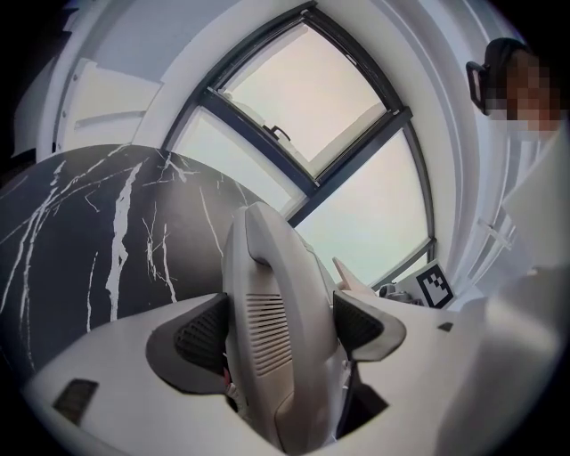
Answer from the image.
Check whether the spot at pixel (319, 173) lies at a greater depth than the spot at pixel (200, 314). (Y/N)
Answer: Y
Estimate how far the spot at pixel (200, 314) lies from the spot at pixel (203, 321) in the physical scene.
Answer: Straight line: 6 millimetres.
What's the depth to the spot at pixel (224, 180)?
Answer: Depth: 404 millimetres.
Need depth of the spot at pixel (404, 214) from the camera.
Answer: 1034 millimetres or so.
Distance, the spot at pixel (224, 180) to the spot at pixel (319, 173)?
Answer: roughly 622 millimetres
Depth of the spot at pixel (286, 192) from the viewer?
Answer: Depth: 865 millimetres.
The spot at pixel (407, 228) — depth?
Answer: It's 1133 millimetres away.
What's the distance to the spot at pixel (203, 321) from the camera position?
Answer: I'd estimate 72 millimetres.
